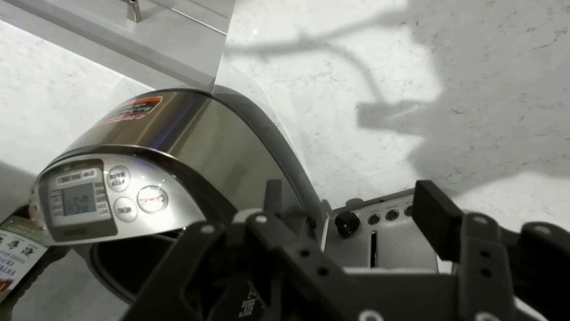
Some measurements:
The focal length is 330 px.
Suppose the rice cooker seen at [173, 164] moved straight down the image without any sideways drift. Would it end up in the right half of the frame?
Answer: no
Would 'it's to the right of the rice cooker seen at [173, 164]' be a correct hint for locating the black dial seen at [347, 221] in this photo?
Answer: yes
Reading the photo row by row from the top, which of the rice cooker seen at [173, 164] or the black dial seen at [347, 221] would you reach first?
Answer: the rice cooker
